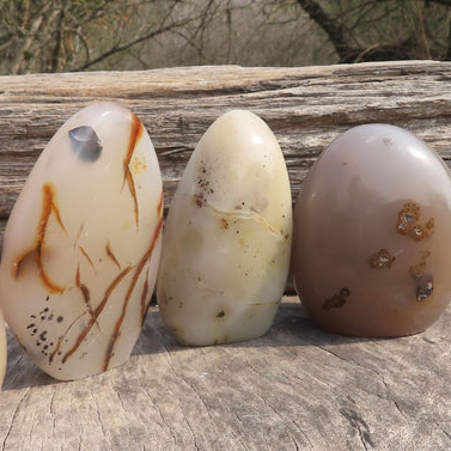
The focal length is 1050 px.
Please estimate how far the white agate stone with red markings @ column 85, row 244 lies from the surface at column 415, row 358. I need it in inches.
5.7in.

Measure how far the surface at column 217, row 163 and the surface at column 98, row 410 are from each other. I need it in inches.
4.6in.

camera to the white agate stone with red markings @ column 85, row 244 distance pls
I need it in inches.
15.9in.

